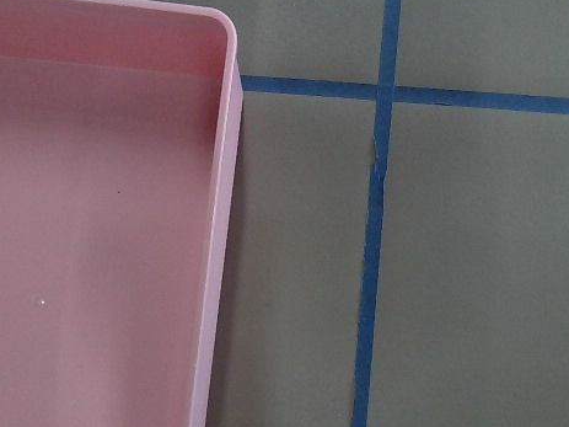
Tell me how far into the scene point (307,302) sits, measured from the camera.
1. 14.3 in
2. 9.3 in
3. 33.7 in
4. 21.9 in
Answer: 1. 14.3 in
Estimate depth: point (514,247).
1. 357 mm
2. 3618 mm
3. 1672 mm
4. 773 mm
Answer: 1. 357 mm
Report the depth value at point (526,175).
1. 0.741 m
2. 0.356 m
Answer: 2. 0.356 m
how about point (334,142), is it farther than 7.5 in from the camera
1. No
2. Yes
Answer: 2. Yes
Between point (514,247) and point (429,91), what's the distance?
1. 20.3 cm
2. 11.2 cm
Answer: 2. 11.2 cm
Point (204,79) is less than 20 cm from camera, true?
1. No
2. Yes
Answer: 1. No
